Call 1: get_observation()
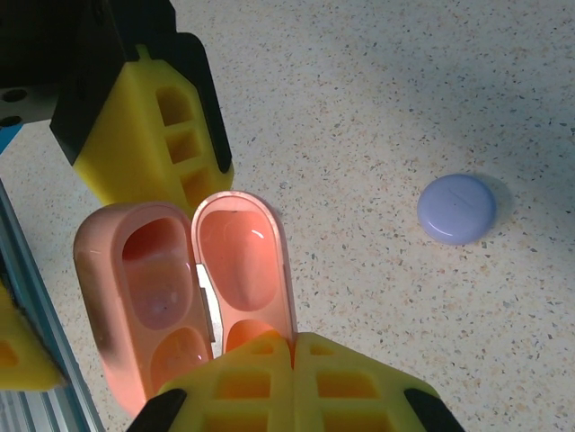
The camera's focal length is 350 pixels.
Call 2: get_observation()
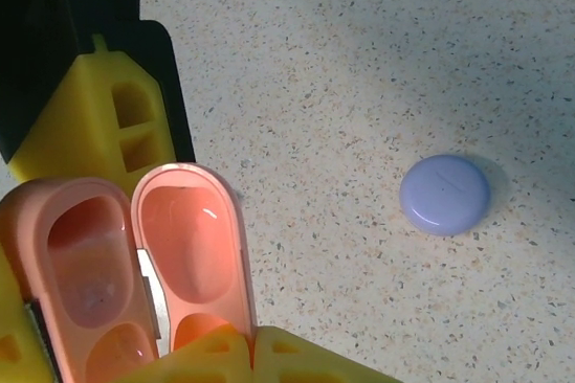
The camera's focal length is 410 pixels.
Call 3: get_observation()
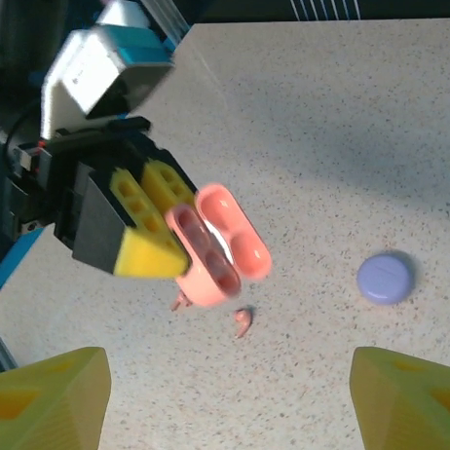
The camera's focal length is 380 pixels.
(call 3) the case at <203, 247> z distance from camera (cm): 21.0
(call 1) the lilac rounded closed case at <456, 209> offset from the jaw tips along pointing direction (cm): 14.4
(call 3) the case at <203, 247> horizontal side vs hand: left
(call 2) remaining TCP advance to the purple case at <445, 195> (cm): 14.5
